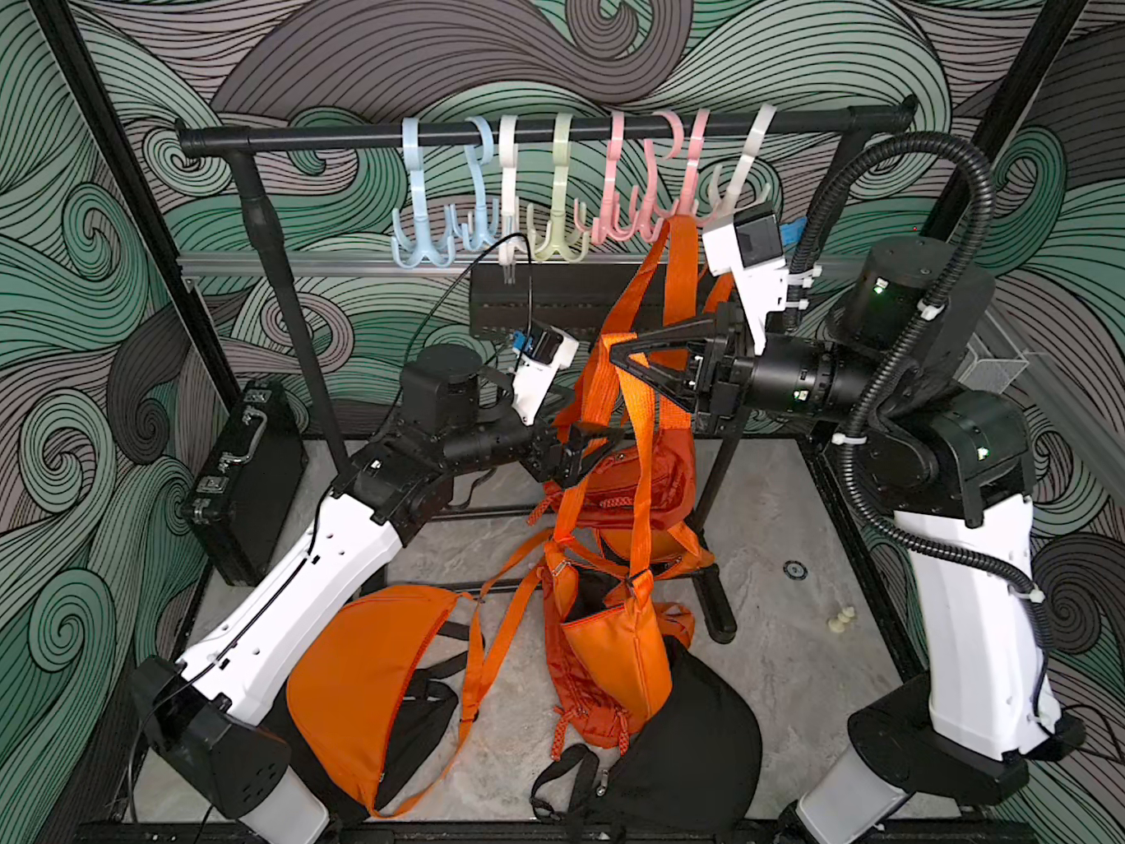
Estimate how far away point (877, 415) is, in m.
0.383
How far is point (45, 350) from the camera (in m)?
0.730
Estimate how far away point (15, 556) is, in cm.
68.9
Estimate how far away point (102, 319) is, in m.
0.844
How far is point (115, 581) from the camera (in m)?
0.863
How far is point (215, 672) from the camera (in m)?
0.425
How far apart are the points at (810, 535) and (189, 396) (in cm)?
114.4
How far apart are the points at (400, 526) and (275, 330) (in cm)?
75.4
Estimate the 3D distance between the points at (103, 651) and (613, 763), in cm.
72.6
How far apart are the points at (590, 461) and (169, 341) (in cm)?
79.2
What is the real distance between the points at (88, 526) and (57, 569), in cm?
7.5
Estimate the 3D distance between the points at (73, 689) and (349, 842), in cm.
41.1
